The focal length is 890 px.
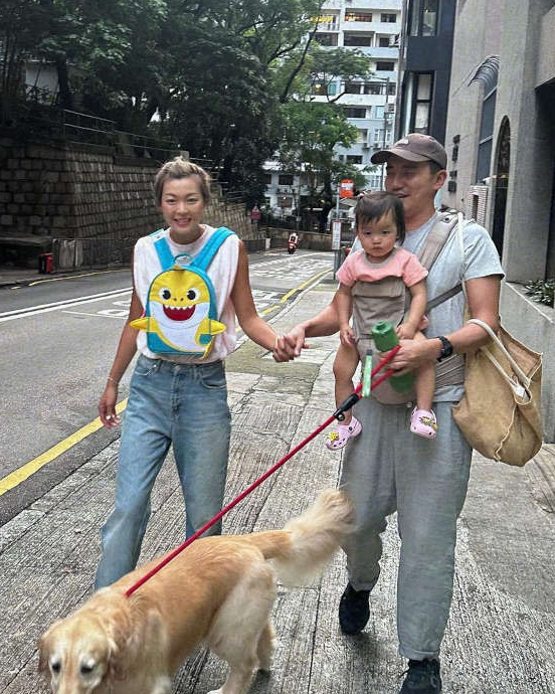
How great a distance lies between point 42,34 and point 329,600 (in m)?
25.0

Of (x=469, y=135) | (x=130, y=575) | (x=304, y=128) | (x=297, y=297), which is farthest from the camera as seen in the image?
(x=304, y=128)

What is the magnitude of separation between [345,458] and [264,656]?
2.71ft

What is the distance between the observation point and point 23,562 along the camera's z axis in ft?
14.6

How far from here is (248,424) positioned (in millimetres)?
7507

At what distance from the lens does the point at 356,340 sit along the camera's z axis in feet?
11.0

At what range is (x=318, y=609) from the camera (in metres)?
4.02

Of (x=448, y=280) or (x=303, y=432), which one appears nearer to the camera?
(x=448, y=280)

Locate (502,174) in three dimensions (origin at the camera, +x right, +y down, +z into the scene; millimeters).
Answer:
(3147, -2413, 12410)

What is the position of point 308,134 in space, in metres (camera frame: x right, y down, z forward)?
(2.13, -14.69, 61.52)

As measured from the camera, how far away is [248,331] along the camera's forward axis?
148 inches

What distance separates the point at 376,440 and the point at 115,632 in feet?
4.27

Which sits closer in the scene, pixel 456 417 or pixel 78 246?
pixel 456 417

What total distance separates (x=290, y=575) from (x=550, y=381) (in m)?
4.73

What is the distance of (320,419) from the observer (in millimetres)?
7664

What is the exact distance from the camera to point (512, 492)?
5878mm

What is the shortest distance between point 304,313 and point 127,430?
14.2 metres

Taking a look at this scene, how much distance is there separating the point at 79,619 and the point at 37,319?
43.9 ft

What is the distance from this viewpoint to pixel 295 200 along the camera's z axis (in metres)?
76.0

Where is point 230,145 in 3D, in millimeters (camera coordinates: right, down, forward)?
(-2715, -11724, 51832)

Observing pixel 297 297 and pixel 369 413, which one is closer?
pixel 369 413

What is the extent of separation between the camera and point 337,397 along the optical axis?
3542 millimetres

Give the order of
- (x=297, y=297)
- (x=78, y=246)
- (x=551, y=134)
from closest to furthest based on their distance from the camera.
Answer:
(x=551, y=134) < (x=297, y=297) < (x=78, y=246)
